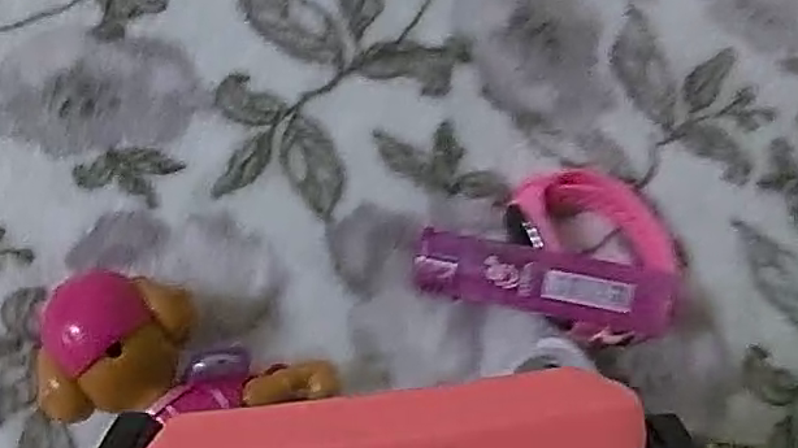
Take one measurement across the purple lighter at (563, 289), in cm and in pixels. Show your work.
Physical span ≈ 8.2 cm
Edge pixels: (413, 258), (674, 313)
Span in pixels = √((674 − 413)² + (313 − 258)²) = 267 px
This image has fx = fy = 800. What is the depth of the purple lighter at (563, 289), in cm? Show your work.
Distance = focal length × physical span / span in pixels = 800 × 8.2 / 267 = 24.6 cm
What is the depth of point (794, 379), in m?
0.266
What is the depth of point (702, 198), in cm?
29.0
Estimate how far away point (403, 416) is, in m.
0.105
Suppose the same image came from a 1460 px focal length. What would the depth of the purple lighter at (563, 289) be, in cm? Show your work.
Distance = focal length × physical span / span in pixels = 1460 × 8.2 / 267 = 44.8 cm
